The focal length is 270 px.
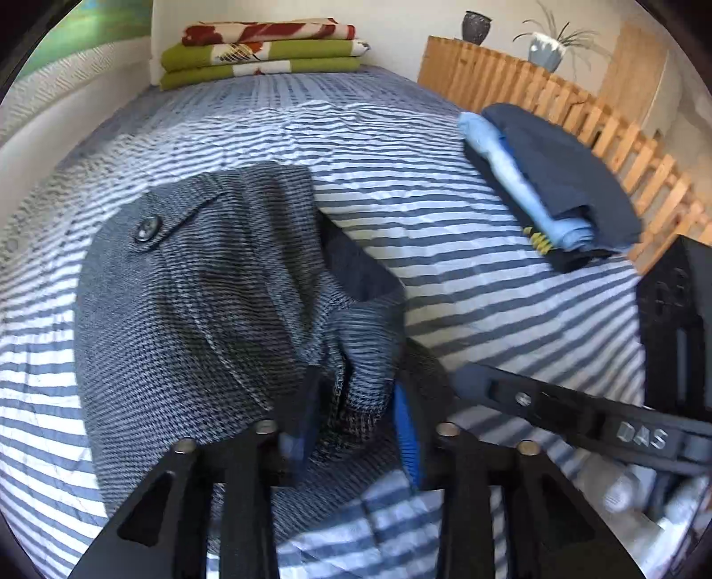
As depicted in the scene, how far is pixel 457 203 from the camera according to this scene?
1.148 feet

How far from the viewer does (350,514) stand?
0.131 m

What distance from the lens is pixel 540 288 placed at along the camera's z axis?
280 millimetres

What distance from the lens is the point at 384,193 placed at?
333mm

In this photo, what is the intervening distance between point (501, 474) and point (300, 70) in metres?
1.342

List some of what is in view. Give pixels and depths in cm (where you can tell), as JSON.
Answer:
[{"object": "grey houndstooth pants", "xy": [200, 320]}, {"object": "striped quilt", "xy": [468, 289], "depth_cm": 25.8}, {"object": "wooden slatted rail", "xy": [556, 102]}]

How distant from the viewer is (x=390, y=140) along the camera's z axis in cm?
44.7

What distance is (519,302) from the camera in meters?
0.260

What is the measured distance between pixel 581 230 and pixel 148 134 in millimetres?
837

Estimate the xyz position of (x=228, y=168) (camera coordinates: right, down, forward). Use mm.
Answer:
(-179, -173, 334)

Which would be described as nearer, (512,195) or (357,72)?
(512,195)

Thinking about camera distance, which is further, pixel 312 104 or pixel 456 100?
pixel 456 100

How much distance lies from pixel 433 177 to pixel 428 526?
0.421m

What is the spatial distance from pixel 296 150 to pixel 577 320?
461 mm

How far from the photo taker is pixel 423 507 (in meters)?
0.137

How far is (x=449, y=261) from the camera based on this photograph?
277mm

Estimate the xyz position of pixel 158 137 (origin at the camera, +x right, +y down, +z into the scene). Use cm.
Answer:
(-42.0, -33.1, 40.7)

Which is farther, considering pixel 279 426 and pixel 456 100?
pixel 456 100
